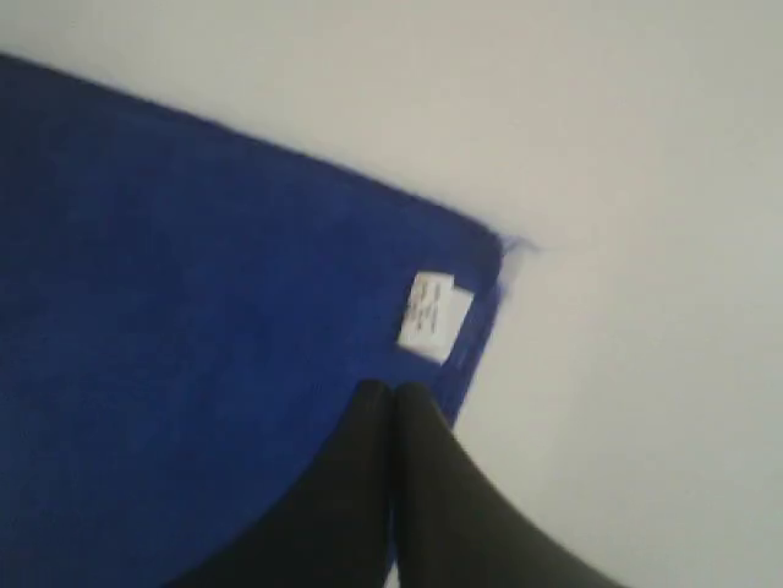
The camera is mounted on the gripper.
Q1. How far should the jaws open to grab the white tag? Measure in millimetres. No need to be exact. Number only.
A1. 20

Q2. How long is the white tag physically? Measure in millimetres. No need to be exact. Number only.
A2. 29

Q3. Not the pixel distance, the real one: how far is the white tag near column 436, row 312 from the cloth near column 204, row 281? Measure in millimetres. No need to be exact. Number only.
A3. 84

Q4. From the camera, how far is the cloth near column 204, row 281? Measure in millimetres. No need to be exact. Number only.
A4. 217

